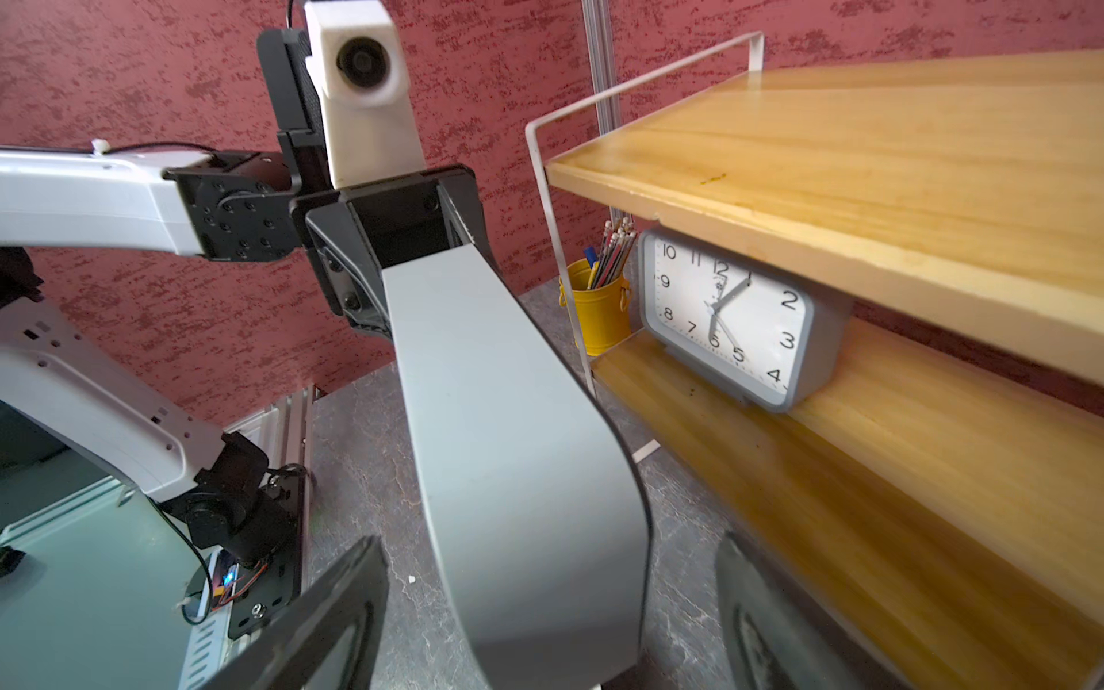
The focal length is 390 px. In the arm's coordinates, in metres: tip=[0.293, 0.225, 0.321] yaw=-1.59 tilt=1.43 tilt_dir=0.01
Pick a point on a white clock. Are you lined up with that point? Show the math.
White clock: pixel (749, 322)
Where the gripper would land, going straight down: (547, 558)
Error right in the picture ≈ 0.127 m
Error up in the picture ≈ 0.182 m
Picture right, in the arm's axes = (cos(yaw), sin(yaw)) = (cos(-1.59), sin(-1.59)) = (-0.019, -1.000)
Picture up, in the arm's axes = (-sin(yaw), cos(yaw)) = (1.000, -0.019)
Move = error right × picture right + error up × picture up = 0.127 × (-0.019, -1.000) + 0.182 × (1.000, -0.019) = (0.180, -0.130) m
Target = tip + move = (0.293, 0.225) + (0.180, -0.130) = (0.473, 0.095) m
Length of the move = √(0.180² + (-0.130)²) = 0.222 m
Lined up (within 0.02 m)? 0.222 ≥ 0.02, so no
